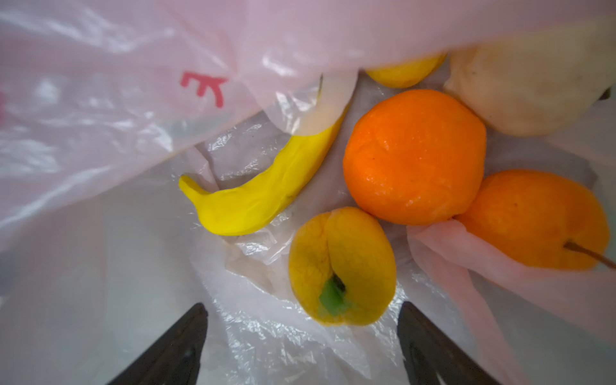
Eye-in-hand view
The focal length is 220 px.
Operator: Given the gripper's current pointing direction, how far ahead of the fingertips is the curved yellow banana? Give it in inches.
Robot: 2.4 inches
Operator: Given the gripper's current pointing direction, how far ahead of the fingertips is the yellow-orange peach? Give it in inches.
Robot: 0.8 inches
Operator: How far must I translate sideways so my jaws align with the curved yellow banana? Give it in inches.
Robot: left: 1.0 inches
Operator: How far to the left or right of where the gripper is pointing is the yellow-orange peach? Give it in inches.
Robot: right: 0.9 inches
